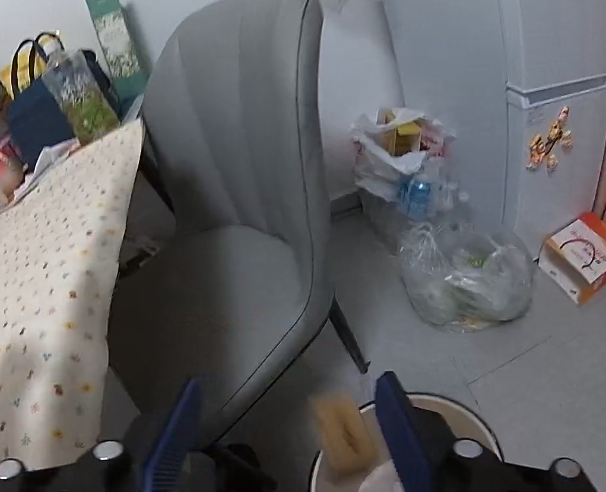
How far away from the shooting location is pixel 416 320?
984 millimetres

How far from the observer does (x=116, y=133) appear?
1.777ft

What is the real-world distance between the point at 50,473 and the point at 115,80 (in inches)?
39.80

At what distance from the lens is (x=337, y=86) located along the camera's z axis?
1091mm

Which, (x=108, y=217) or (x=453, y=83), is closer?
(x=108, y=217)

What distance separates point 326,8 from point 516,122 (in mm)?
634

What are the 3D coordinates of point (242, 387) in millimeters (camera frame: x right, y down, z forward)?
(-86, 202, 490)

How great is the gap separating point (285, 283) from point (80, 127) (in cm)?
48.3

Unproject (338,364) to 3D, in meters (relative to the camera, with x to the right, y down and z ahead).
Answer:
(0.099, 0.320, 0.955)

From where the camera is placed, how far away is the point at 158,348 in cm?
58.5

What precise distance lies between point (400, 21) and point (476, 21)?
32.0 centimetres

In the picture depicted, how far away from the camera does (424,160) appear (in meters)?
0.938

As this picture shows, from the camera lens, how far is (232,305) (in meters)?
0.610

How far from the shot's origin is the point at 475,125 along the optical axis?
2.770ft

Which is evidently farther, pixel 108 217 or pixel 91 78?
pixel 91 78

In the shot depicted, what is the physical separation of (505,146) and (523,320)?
47.7cm

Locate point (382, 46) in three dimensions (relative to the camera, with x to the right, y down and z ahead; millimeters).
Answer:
(260, -651, 1037)

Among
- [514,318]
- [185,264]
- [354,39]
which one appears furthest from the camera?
[354,39]

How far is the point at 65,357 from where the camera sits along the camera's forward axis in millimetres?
210

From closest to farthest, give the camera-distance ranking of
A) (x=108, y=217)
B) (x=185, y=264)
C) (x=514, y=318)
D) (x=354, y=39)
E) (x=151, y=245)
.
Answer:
(x=108, y=217)
(x=185, y=264)
(x=514, y=318)
(x=354, y=39)
(x=151, y=245)

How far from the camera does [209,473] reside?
76.0 centimetres

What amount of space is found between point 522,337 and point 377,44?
3.186ft

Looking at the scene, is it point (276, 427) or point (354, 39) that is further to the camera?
point (354, 39)
